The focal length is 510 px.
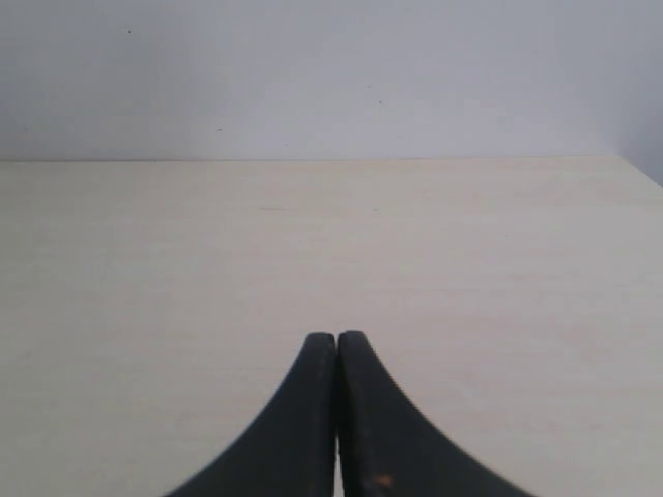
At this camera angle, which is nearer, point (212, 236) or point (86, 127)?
point (212, 236)

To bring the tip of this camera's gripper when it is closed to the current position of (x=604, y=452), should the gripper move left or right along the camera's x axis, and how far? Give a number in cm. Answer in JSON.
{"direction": "right", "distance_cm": 15.5}

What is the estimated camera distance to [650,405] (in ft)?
1.067

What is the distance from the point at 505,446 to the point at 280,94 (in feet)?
1.558

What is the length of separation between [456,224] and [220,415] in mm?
310

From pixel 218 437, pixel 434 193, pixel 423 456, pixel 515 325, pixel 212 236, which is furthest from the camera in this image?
pixel 434 193

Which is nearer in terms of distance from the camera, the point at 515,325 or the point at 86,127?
the point at 515,325

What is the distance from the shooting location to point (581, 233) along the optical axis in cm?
50.4

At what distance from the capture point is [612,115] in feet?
2.154

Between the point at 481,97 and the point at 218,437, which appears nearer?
the point at 218,437

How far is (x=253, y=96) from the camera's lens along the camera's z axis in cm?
63.6

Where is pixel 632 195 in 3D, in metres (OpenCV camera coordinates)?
(0.337, -0.037, 0.575)

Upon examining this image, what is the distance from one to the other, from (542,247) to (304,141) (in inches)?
12.78

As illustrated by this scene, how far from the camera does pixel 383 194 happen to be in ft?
1.916

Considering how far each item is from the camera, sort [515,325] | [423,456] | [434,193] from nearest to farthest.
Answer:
[423,456] < [515,325] < [434,193]

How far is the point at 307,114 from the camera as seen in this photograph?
64.7 cm

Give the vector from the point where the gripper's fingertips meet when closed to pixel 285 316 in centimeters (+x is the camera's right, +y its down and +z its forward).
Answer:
(-3.6, 3.5, 27.4)

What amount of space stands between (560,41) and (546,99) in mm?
69

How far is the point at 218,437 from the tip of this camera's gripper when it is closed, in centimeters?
21.0

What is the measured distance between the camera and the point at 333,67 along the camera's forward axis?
2.028ft

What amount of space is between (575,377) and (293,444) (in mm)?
327

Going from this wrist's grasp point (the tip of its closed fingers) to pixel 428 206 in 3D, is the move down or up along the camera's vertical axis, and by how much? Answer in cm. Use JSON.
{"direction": "up", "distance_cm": 5.7}

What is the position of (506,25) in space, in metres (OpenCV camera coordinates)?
(0.204, -0.236, 0.599)

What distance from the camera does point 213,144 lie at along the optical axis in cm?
66.6

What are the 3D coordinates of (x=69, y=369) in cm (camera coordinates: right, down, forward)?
(-17.5, 9.5, 34.6)

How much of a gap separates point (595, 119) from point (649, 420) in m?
0.453

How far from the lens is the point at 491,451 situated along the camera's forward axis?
0.960 ft
